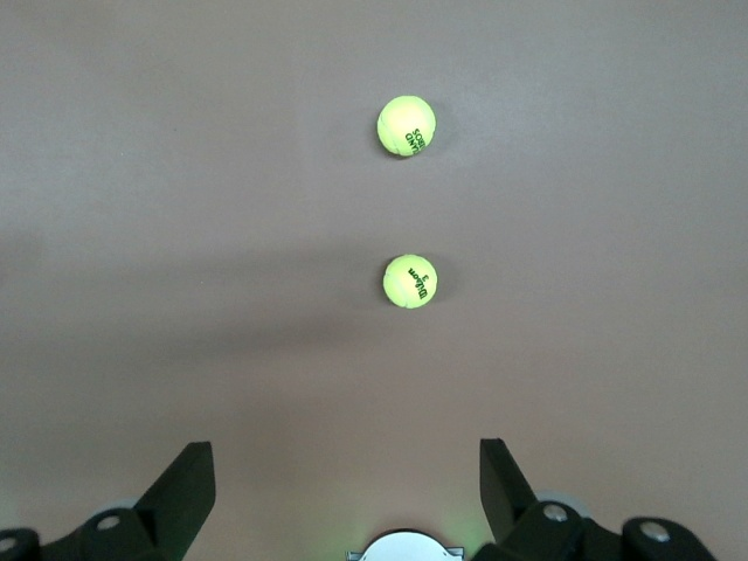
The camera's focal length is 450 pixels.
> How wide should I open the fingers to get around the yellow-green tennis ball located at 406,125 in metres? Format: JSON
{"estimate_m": 0.066}
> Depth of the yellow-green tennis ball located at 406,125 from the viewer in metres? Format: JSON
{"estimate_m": 0.511}
